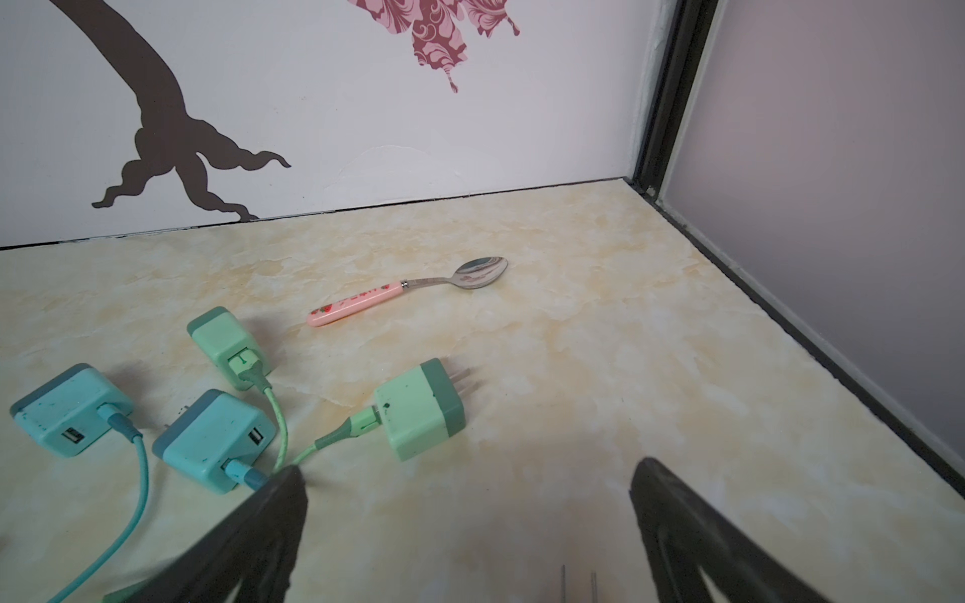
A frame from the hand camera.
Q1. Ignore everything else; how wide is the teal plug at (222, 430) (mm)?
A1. 50 mm

